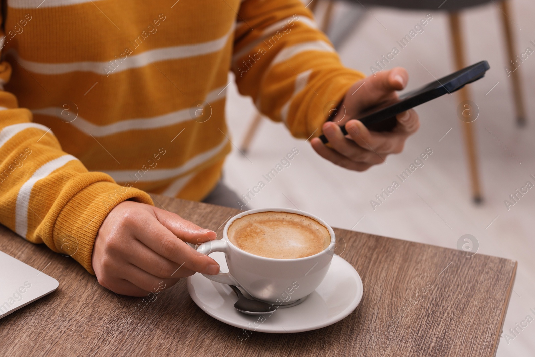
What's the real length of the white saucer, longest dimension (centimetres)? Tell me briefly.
The physical length of the white saucer comes to roughly 14.1 cm.
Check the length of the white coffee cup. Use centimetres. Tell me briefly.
The object referred to as the white coffee cup is roughly 11.0 cm long.
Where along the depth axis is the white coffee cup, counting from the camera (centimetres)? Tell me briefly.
The white coffee cup sits 62.1 cm from the camera.
